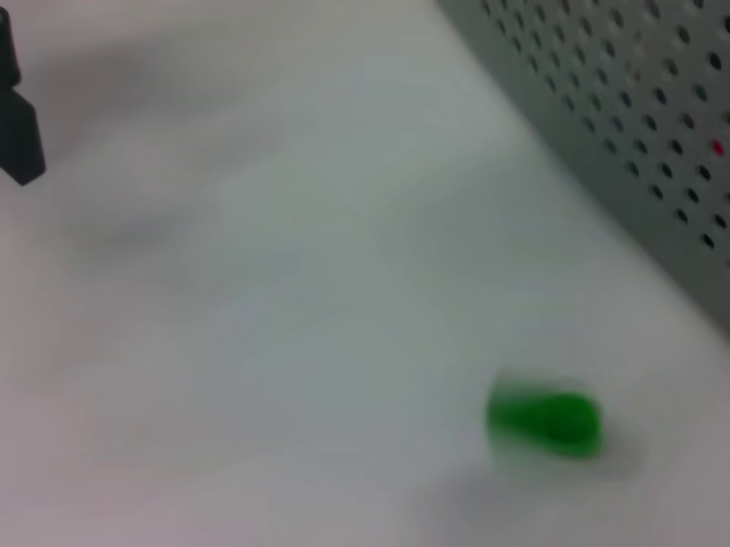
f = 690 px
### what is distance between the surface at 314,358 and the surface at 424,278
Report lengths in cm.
Close to 4.9 centimeters.

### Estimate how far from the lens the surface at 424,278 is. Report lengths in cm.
Maybe 24.8 centimeters.

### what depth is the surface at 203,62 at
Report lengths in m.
Looks like 0.310 meters.

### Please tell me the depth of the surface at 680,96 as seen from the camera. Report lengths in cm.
It's roughly 17.8 centimeters from the lens.

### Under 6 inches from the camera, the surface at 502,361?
No

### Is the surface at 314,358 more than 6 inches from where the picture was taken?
Yes

